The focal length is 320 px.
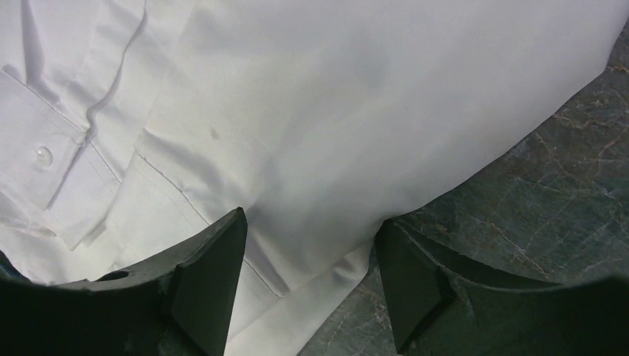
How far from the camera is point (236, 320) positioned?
169mm

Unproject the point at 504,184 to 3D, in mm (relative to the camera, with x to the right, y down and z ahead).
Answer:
(83, 2, 138)

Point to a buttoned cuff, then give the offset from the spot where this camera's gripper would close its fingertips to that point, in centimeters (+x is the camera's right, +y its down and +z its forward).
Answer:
[41,159], offset (-15.3, -2.8, 3.2)

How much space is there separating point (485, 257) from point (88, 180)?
21.0 centimetres

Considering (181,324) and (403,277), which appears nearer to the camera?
(181,324)

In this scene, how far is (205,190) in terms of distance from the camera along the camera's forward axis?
0.524 feet

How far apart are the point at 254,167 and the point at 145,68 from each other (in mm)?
83

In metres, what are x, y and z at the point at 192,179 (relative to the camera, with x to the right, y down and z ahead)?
(-0.060, 0.000, 0.160)

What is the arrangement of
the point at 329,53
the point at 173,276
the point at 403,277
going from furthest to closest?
1. the point at 329,53
2. the point at 403,277
3. the point at 173,276

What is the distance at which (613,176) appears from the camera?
0.129 m

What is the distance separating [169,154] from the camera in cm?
16.1

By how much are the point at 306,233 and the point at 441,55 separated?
94mm

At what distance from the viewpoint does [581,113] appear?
128 mm

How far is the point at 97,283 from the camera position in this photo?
0.065 meters

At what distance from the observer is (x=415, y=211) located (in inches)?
5.87

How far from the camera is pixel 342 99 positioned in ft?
0.448

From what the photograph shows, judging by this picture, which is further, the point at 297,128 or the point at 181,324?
the point at 297,128

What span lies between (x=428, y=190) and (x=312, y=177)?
5.2cm
